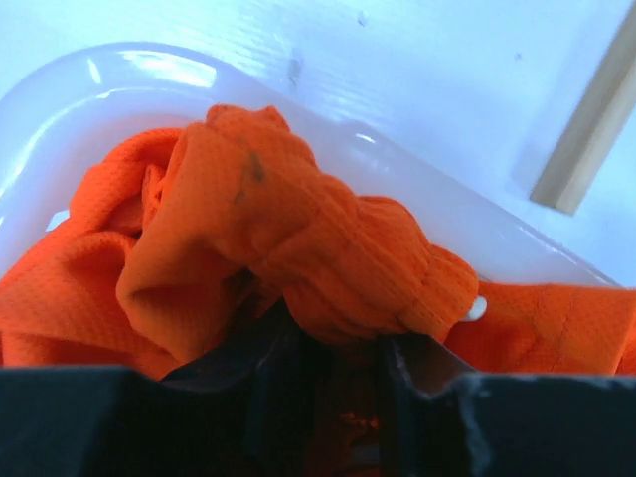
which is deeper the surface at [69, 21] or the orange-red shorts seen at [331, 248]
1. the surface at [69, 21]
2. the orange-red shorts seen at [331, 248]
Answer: 1.
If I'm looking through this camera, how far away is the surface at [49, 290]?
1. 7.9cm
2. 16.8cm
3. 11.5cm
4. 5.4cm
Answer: 3.
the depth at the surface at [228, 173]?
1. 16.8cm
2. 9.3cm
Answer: 2.
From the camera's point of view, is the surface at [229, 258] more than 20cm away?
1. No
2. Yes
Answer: 1.
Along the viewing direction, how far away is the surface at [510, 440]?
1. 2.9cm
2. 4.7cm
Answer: 1.
